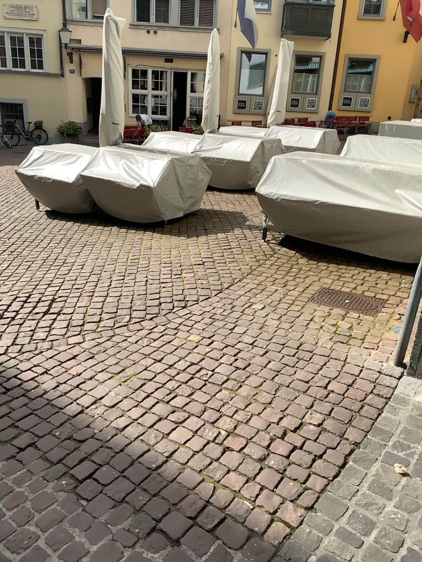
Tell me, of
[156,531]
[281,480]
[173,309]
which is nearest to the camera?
[156,531]

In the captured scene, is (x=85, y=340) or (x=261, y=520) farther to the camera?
(x=85, y=340)

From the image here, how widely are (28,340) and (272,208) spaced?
2709 millimetres

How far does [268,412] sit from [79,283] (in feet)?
8.33

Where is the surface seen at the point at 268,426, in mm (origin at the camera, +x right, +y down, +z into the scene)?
(300, 782, 2418)

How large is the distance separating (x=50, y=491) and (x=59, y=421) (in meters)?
0.50

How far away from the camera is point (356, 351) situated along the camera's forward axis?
3.13 meters

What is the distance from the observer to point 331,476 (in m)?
2.09

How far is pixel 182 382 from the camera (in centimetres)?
283

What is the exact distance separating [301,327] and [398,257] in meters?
1.53

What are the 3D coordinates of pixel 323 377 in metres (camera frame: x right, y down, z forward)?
(0.69, 0.62, 2.84)

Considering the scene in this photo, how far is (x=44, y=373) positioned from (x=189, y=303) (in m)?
1.39

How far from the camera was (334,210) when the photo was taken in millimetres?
4480

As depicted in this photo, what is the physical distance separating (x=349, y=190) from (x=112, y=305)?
8.44ft

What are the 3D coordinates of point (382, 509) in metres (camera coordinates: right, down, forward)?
(0.71, 0.96, 1.92)

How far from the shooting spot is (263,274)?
14.9ft

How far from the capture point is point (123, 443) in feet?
7.58

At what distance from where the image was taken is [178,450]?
7.41ft

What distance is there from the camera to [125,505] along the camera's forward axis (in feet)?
6.38

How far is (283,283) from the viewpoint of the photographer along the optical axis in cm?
431

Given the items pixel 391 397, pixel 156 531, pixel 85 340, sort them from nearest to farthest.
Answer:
pixel 156 531 → pixel 391 397 → pixel 85 340

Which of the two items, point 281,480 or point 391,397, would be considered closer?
point 281,480
